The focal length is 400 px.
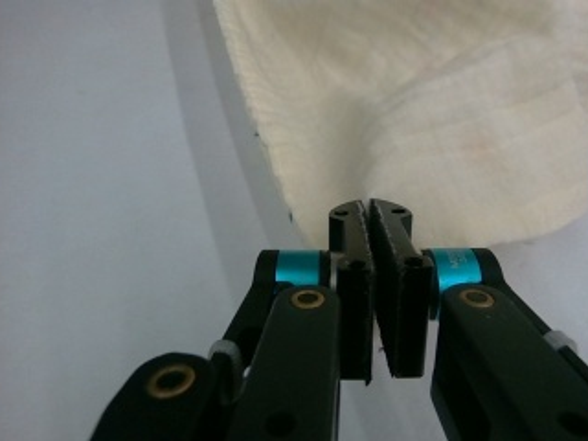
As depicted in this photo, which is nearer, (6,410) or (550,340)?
(550,340)

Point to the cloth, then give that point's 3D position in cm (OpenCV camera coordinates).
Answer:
(449, 118), at (6.5, -4.3, 16.3)

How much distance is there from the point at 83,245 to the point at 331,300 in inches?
5.04

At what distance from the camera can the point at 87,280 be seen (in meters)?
0.154

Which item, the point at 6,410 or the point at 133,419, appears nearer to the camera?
the point at 133,419

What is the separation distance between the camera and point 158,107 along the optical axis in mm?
199

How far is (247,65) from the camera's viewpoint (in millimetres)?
184

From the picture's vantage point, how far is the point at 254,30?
0.633 ft

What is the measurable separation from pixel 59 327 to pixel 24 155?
9.1cm

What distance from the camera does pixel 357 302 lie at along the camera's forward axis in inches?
3.09

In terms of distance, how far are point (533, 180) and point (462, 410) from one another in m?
0.118

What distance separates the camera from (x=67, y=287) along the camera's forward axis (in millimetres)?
154

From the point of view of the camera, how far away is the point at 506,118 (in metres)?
0.162

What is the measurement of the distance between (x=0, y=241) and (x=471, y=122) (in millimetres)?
198

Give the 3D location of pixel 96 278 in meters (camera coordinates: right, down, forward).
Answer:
(-0.073, 0.022, 0.154)

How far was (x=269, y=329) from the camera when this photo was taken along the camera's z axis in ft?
0.209

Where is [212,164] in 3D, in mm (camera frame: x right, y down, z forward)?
(-35, -24, 177)

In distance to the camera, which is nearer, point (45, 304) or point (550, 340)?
point (550, 340)
